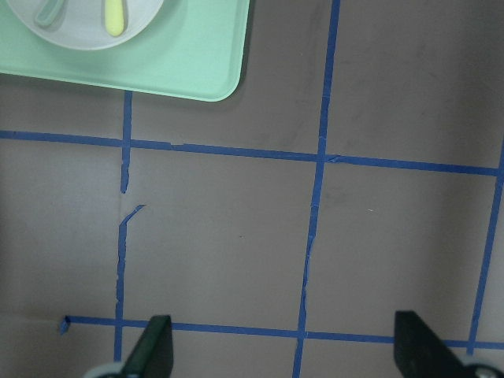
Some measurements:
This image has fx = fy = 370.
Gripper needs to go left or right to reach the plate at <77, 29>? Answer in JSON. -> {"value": "left"}
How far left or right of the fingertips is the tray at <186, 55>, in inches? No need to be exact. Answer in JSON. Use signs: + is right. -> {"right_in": -4}
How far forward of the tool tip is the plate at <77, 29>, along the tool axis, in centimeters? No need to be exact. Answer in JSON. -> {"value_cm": 30}
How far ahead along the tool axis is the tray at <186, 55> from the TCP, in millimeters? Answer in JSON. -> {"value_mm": 305}
